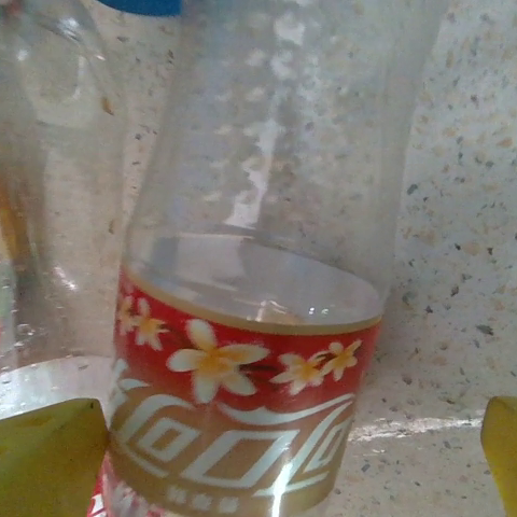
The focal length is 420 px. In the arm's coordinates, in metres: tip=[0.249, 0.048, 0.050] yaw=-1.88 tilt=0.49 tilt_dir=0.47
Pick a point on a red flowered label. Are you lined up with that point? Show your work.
Red flowered label: at (253, 409)
Where the gripper would land: (293, 419)
Gap right in the picture ≈ -0.003 m
Gap up in the picture ≈ 0.007 m
Picture right, in the arm's axes = (cos(yaw), sin(yaw)) = (cos(-1.88), sin(-1.88)) = (-0.304, -0.953)
Picture up, in the arm's axes = (-sin(yaw), cos(yaw)) = (0.953, -0.304)
Move = gap right · picture right + gap up · picture up = -0.003 · (-0.304, -0.953) + 0.007 · (0.953, -0.304) = (0.008, 0.001) m
Target = tip + move = (0.249, 0.048) + (0.008, 0.001) = (0.257, 0.049) m
Distance to move = √(0.008² + 0.001²) = 0.008 m
Lined up (within 0.02 m)? 0.008 < 0.02, so yes
